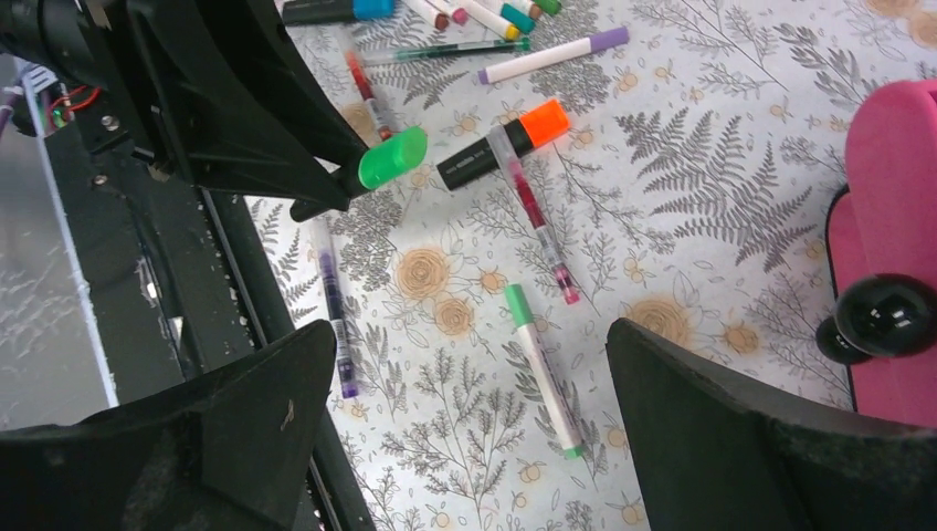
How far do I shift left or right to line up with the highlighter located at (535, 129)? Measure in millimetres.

48 to the right

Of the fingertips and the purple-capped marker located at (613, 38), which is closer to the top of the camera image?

The purple-capped marker located at (613, 38)

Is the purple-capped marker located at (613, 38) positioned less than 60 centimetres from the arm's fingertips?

Yes

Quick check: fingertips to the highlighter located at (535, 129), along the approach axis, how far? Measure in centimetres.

23.4

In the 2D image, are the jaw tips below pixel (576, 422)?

No

